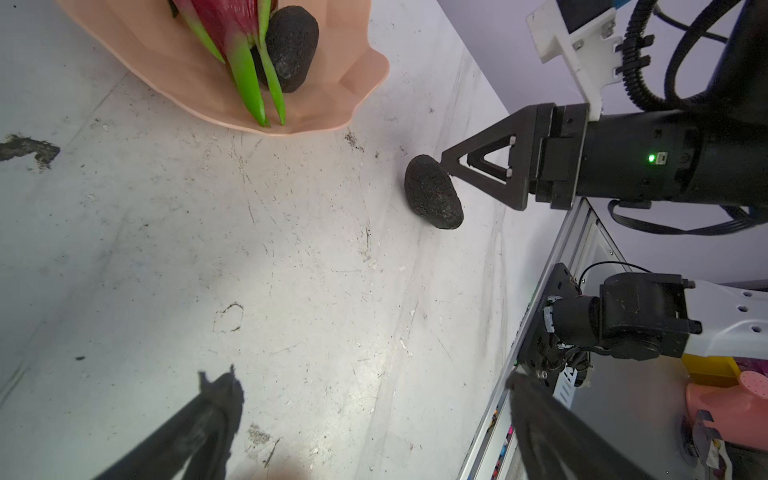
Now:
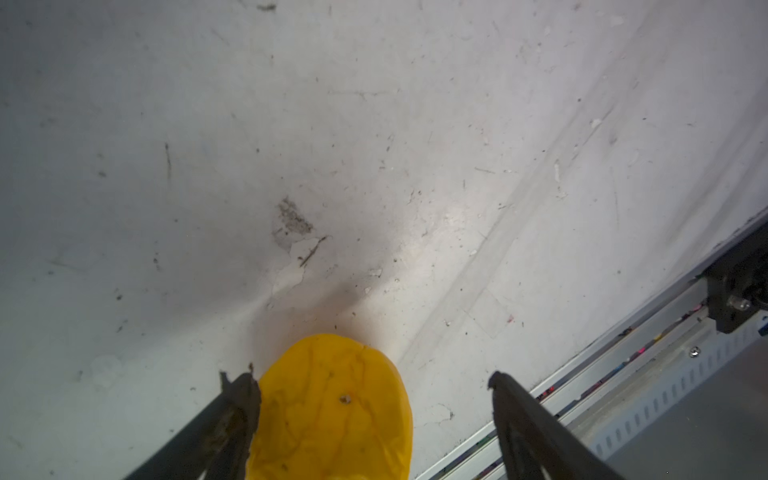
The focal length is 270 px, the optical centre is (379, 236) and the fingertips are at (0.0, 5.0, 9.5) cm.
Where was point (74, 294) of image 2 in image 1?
out of view
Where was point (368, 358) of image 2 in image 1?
out of view
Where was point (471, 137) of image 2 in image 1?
[350, 346]
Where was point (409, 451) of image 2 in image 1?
out of view
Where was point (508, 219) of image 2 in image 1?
[385, 381]
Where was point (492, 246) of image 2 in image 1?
[382, 401]
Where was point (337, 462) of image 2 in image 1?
out of view
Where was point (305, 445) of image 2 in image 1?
out of view
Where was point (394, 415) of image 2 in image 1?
out of view
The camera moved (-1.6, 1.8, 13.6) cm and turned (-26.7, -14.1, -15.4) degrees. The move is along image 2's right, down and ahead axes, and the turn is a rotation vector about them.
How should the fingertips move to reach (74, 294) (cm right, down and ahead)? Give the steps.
Match in image 1: out of view, so can't triangulate
Depth ≈ 10.9 cm
Right of the camera ≈ -12.4 cm
Down from the camera ≈ 2.2 cm
Offset = (right, down, depth) - fingertips = (-12.4, 2.2, 10.9) - (0.0, 5.0, 9.5) = (-12.4, -2.8, 1.4) cm
Is that point where the fingertips would close? no
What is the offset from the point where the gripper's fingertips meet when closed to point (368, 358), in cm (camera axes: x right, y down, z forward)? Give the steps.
Match in image 1: out of view, so can't triangulate
Depth ≈ 10.9 cm
Right of the camera ≈ -0.4 cm
Down from the camera ≈ 4.6 cm
Offset = (right, down, depth) - fingertips = (-0.4, 4.6, 10.9) - (0.0, 5.0, 9.5) = (-0.4, -0.4, 1.4) cm
Is that point where the fingertips would close? maybe
